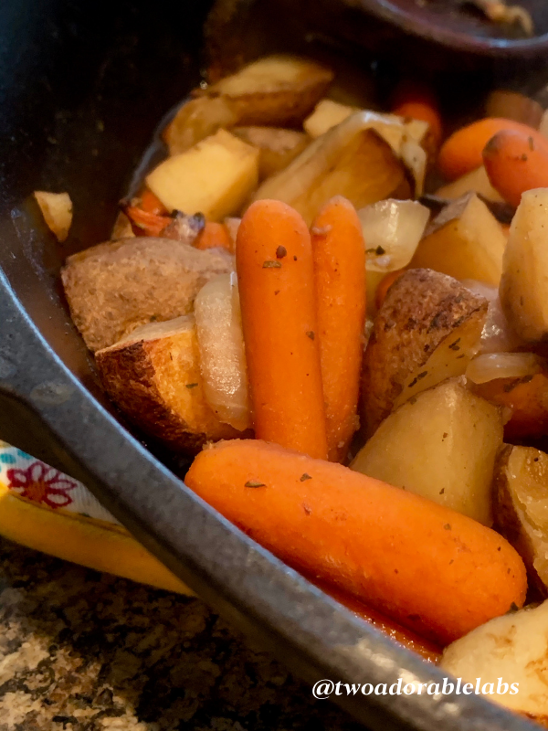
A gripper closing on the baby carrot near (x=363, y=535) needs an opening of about 19 millimetres.
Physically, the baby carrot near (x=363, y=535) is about 58 millimetres in length.
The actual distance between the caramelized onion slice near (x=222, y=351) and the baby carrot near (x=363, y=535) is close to 45 millimetres.
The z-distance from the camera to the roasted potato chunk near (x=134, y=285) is 185 millimetres.
